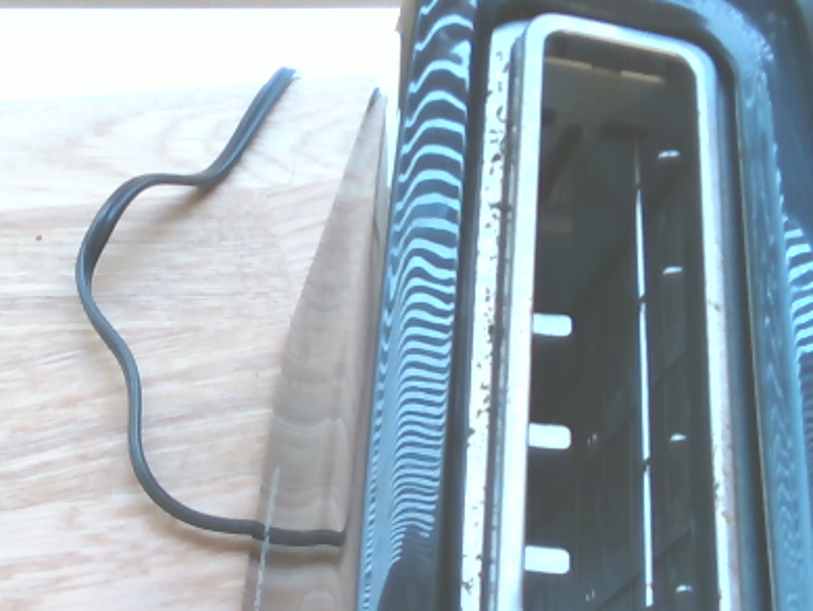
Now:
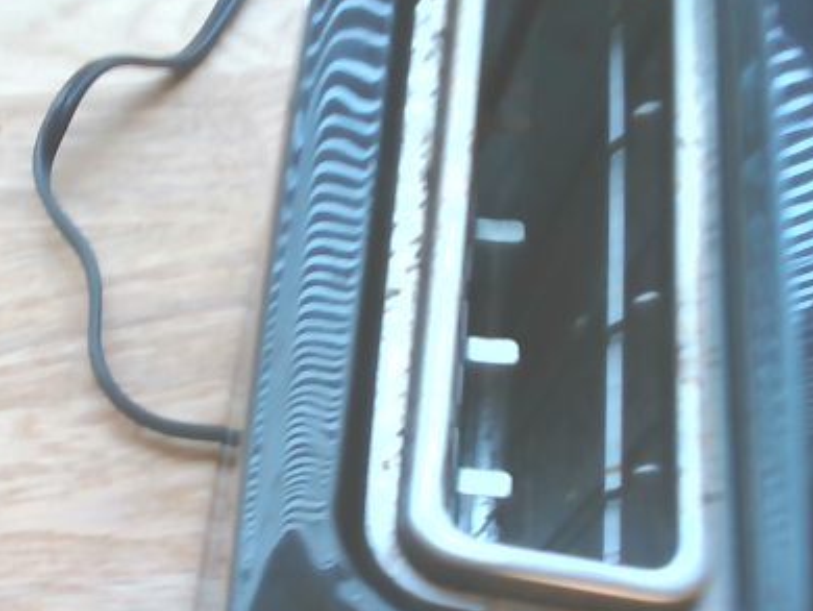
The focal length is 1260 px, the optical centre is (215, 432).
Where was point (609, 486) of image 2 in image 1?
[648, 601]
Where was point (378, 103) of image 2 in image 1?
[454, 262]
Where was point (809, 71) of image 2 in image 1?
[809, 245]
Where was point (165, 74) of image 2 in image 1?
[193, 189]
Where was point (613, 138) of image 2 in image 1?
[641, 294]
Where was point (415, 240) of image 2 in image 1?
[486, 389]
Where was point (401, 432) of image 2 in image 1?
[479, 556]
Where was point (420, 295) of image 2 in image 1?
[492, 436]
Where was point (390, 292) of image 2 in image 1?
[467, 434]
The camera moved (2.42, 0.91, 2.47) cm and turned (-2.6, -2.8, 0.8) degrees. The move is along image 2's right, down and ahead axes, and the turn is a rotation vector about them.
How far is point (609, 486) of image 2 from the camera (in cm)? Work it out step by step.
In image 1: (648, 601)
Lens distortion: small
Without the rotation = (648, 601) rotated by (2.6, 2.8, -0.8) degrees = (718, 539)
Disparity in x = 718 - 609 = 109 px
Pixels from centre = 718 - 215 = 503 px
Depth = (focal length · move right - pixels from centre · move ahead) / disparity = (1260 · 2.42 - 503 · 2.47) / 109 = (3049.2 - 1242.41) / 109 = 1806.79 / 109 = 16.6 cm
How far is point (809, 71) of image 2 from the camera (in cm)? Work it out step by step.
In image 1: (809, 245)
Lens distortion: small
Without the rotation = (809, 245) rotated by (2.6, 2.8, -0.8) degrees = (888, 172)
Disparity in y = 172 - 71 = 101 px
Pixels from centre = 172 - 432 = -260 px
Depth = (focal length · move down - pixels from centre · move ahead) / disparity = (1260 · 0.91 - (-260) · 2.47) / 101 = (1146.6 - (-642.2)) / 101 = 1788.8 / 101 = 17.7 cm
